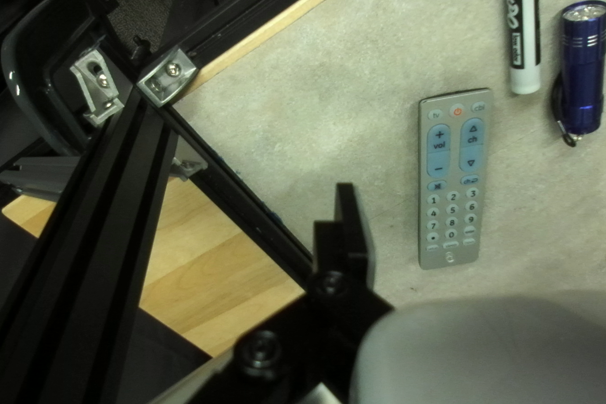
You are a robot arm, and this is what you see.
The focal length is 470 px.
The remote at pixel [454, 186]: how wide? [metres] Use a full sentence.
For the remote at pixel [454, 186], the width is 0.048 m.
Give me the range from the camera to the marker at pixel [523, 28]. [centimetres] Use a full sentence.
The distance between the lens and the marker at pixel [523, 28] is 28.0 cm.
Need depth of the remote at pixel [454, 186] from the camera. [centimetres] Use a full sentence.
The remote at pixel [454, 186] has a depth from the camera of 33.9 cm.
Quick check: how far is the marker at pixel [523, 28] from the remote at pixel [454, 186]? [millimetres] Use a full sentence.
The real-world distance between the marker at pixel [523, 28] and the remote at pixel [454, 186] is approximately 114 mm.
